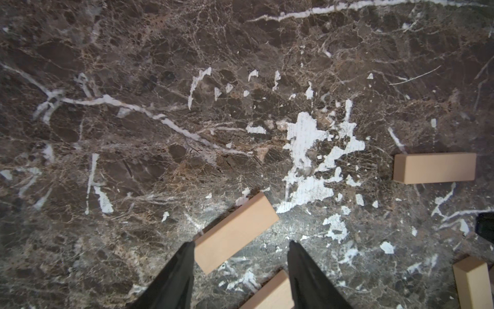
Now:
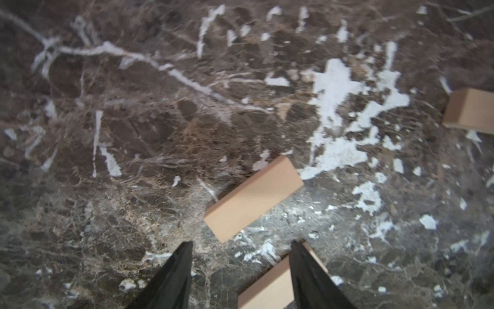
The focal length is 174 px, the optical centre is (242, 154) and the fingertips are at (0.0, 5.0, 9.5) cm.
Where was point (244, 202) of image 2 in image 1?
[228, 234]
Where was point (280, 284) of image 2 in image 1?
out of view
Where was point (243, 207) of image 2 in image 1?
[227, 239]
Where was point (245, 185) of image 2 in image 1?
[229, 219]
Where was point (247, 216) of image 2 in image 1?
[231, 247]
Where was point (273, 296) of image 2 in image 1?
out of view
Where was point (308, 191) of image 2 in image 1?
[284, 223]
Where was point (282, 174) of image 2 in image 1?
[262, 209]
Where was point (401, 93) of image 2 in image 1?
[358, 140]
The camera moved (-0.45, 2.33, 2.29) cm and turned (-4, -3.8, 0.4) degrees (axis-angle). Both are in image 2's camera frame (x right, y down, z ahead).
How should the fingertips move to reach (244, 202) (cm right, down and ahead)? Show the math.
In image 1: (228, 234)
Lens distortion: small, but non-square pixels can throw off triangulation
Depth by eye ~ 15.1 cm
Right of the camera ~ 0.2 cm
Down from the camera ~ 3.9 cm
Offset = (right, down, depth) - fingertips = (0.2, 3.9, 15.1) - (0.0, 5.0, 9.5) = (0.2, -1.1, 5.6) cm
Between the fingers? no
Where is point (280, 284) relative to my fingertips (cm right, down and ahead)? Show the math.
In image 1: out of view, so can't triangulate
Depth by eye ~ 16.4 cm
Right of the camera ~ 3.7 cm
Down from the camera ~ 11.6 cm
Offset = (right, down, depth) - fingertips = (3.7, 11.6, 16.4) - (0.0, 5.0, 9.5) = (3.7, 6.6, 6.9) cm
Between the fingers? no
